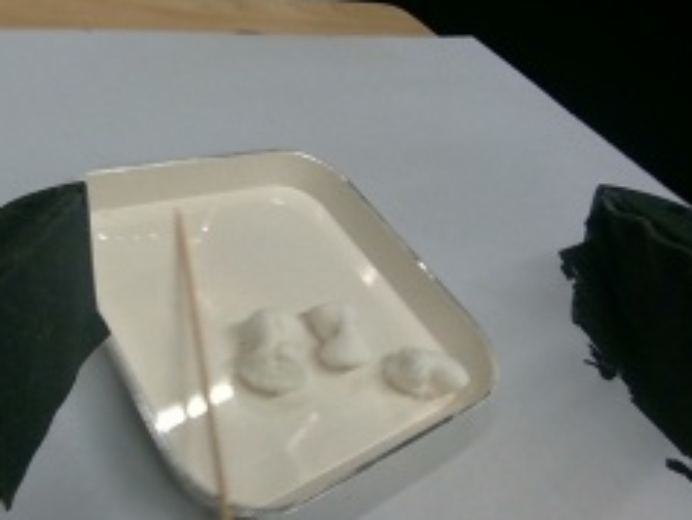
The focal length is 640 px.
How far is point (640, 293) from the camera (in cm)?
8.4
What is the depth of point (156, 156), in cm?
31.2
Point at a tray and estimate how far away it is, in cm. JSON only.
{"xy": [296, 249], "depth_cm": 29.4}
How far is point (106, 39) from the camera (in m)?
0.38
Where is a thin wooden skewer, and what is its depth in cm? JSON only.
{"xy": [179, 223], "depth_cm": 27.8}
